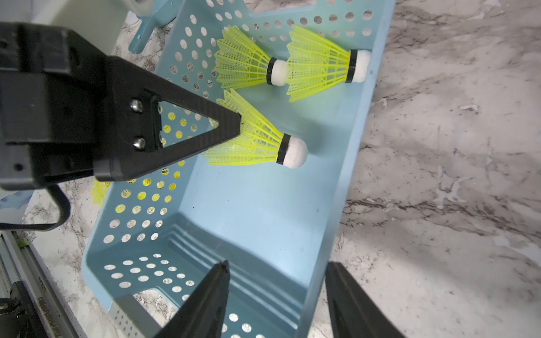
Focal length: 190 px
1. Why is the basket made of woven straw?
It isn't; it looks like smooth plastic.
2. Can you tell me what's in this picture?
A black gripper reaches over a light blue basket with yellow shuttlecocks in it, on a marble-patterned surface.
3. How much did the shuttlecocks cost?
I can't tell their price from the photo.
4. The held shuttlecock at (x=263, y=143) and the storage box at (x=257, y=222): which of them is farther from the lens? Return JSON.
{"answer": "storage box"}
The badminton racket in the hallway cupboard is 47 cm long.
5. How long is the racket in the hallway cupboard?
It's 47 cm long.
